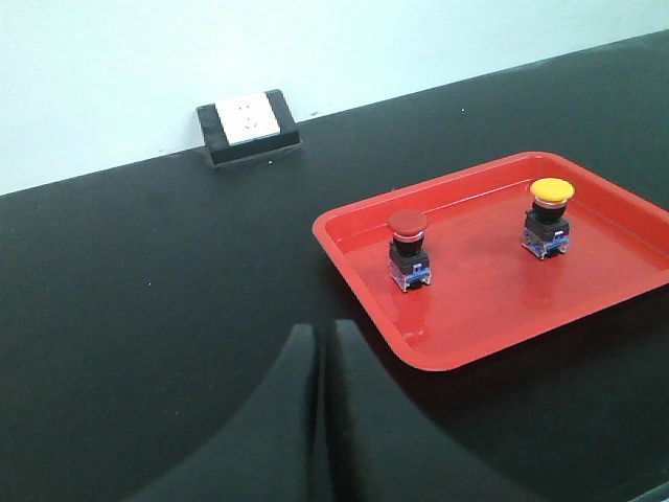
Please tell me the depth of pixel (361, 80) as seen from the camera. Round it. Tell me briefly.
Approximately 0.94 m.
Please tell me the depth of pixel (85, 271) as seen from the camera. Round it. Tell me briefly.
Approximately 0.62 m.
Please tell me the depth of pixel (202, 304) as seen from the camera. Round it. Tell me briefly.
Approximately 0.54 m.
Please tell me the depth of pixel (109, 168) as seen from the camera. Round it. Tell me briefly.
Approximately 0.86 m.
